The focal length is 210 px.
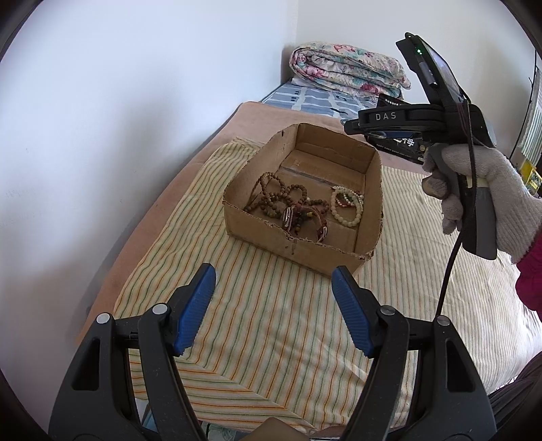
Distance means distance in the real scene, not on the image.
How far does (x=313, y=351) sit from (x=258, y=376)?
0.058 meters

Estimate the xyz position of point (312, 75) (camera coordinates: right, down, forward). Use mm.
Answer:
(227, -783, 977)

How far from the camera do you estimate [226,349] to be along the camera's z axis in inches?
6.48

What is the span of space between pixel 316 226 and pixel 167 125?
0.954 feet

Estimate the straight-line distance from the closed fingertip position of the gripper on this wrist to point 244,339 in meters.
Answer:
0.099

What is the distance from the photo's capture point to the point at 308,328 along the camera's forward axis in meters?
0.184

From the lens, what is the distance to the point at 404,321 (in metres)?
0.061

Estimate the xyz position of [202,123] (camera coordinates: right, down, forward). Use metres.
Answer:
(-0.154, -0.201, 0.414)

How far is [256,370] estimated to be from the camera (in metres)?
0.154

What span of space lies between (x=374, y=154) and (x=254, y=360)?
366 mm

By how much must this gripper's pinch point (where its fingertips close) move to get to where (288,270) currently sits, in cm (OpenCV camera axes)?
(1.9, 2.9, 10.2)

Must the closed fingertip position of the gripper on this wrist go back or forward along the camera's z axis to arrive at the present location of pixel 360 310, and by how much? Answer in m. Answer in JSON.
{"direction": "back", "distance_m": 0.057}

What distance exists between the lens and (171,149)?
335 millimetres

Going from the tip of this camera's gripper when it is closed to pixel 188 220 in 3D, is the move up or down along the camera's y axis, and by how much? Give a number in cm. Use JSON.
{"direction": "up", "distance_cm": 2.6}

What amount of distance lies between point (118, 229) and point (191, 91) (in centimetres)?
28.4

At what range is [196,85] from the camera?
1.116 ft

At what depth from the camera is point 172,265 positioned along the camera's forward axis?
0.223 m

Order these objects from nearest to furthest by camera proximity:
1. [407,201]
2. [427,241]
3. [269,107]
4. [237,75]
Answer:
1. [427,241]
2. [407,201]
3. [237,75]
4. [269,107]

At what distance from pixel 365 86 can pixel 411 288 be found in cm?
118.3

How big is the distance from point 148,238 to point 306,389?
25.7 centimetres

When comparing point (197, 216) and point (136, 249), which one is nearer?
point (136, 249)

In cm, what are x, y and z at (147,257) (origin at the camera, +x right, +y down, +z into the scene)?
(-15.6, 5.4, 22.5)

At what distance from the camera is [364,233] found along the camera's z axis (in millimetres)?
244

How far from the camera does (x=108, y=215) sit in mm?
220

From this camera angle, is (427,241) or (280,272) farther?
(427,241)

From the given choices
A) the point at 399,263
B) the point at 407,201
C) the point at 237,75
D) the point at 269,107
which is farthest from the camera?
the point at 269,107
